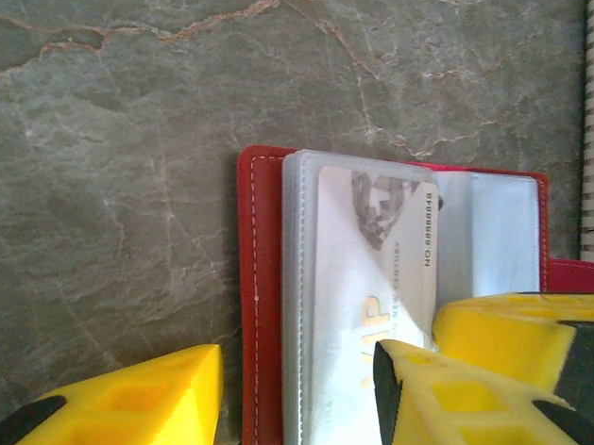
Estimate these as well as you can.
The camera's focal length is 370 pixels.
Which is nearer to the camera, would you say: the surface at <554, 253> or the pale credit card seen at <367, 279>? pale credit card seen at <367, 279>
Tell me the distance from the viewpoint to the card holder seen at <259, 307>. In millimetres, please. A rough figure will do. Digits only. 100
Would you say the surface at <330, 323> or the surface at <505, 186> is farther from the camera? surface at <505, 186>
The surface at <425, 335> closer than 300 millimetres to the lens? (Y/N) Y
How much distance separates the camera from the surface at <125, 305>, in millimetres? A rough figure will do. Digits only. 87
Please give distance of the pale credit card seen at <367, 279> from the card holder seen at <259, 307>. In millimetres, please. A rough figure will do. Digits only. 33
